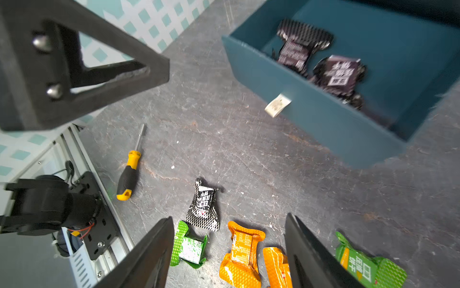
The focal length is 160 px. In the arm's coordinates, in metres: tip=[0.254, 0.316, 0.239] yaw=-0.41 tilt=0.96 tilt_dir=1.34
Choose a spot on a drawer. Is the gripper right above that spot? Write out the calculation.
Drawer: pixel (408, 47)
Spot straight below the gripper: (256, 230)
Gap right in the image ≈ 0.195 m
Gap up in the image ≈ 0.174 m
Image right, in the arm's axes = (cos(yaw), sin(yaw)) = (cos(-0.41), sin(-0.41)) = (0.917, -0.399)
Image up, in the arm's axes = (-sin(yaw), cos(yaw)) = (0.399, 0.917)
Move = gap right × image right + gap up × image up = 0.195 × (0.917, -0.399) + 0.174 × (0.399, 0.917) = (0.248, 0.082) m
Goal = tip + move = (0.254, 0.316) + (0.248, 0.082) = (0.502, 0.398) m
Distance to move = √(0.248² + 0.082²) = 0.261 m
Lined up (within 0.02 m)? 0.261 ≥ 0.02, so no
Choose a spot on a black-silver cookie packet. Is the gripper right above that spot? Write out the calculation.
Black-silver cookie packet: pixel (202, 214)
Spot straight below the gripper: (256, 230)
Gap right in the image ≈ -0.104 m
Gap up in the image ≈ 0.024 m
Image right, in the arm's axes = (cos(yaw), sin(yaw)) = (cos(-0.41), sin(-0.41)) = (0.917, -0.399)
Image up, in the arm's axes = (-sin(yaw), cos(yaw)) = (0.399, 0.917)
Move = gap right × image right + gap up × image up = -0.104 × (0.917, -0.399) + 0.024 × (0.399, 0.917) = (-0.086, 0.064) m
Goal = tip + move = (0.254, 0.316) + (-0.086, 0.064) = (0.168, 0.380) m
Distance to move = √((-0.086)² + 0.064²) = 0.107 m
Lined up (within 0.02 m)? 0.107 ≥ 0.02, so no
